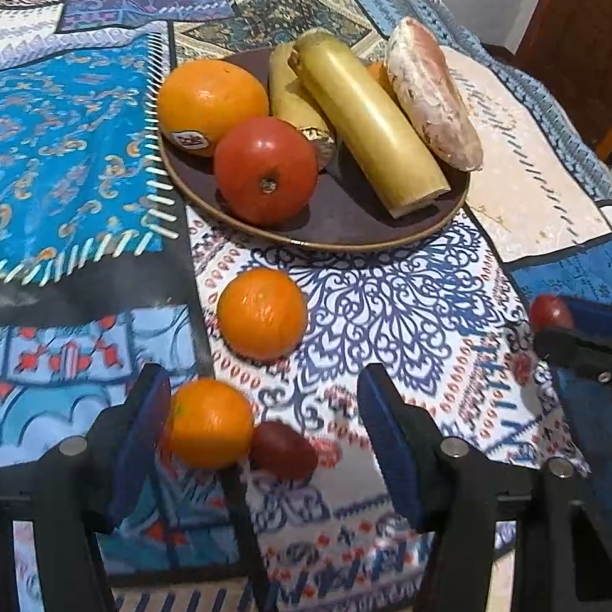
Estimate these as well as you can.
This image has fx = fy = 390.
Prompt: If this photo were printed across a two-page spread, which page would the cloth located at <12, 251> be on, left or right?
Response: left

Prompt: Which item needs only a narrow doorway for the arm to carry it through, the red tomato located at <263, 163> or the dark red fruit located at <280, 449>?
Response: the dark red fruit

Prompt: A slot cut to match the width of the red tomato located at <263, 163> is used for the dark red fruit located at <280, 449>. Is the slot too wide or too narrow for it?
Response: too wide

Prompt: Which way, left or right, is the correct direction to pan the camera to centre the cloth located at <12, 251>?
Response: left

